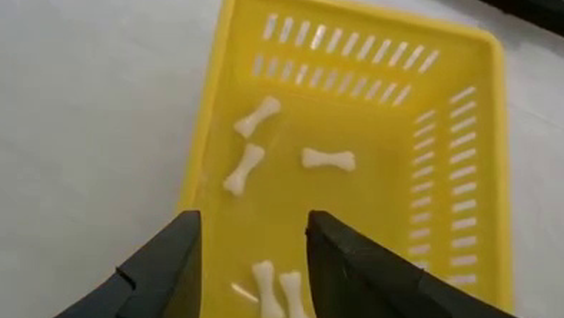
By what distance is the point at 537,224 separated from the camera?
0.242 metres

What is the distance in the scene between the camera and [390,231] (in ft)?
0.715

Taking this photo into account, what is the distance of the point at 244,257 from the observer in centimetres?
19.9

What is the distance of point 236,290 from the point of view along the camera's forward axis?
19.4 cm

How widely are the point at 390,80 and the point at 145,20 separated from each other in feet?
0.407

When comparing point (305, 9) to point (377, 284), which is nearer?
point (377, 284)

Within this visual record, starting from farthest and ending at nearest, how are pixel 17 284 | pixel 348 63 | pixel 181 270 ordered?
1. pixel 348 63
2. pixel 17 284
3. pixel 181 270

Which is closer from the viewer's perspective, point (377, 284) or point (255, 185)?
point (377, 284)

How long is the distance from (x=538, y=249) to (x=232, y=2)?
18.4 cm

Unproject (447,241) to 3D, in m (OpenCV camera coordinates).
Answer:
(0.064, 0.032, 0.194)

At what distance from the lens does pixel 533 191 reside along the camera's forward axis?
0.813 feet

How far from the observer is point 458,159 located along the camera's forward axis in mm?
200

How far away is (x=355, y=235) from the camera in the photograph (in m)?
0.095

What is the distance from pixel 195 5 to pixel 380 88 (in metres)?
0.104

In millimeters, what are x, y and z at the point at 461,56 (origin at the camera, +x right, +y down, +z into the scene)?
(73, -42, 203)

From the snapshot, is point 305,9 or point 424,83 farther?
point 424,83

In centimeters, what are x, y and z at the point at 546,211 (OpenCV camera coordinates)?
(12.8, 2.6, 24.6)

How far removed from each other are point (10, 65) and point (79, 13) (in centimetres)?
4.3

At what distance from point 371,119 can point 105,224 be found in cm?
13.4

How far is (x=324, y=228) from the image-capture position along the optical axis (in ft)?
0.318

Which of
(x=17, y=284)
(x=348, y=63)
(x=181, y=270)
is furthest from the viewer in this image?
(x=348, y=63)

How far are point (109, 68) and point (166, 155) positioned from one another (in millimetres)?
53

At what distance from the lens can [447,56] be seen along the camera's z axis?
8.08 inches
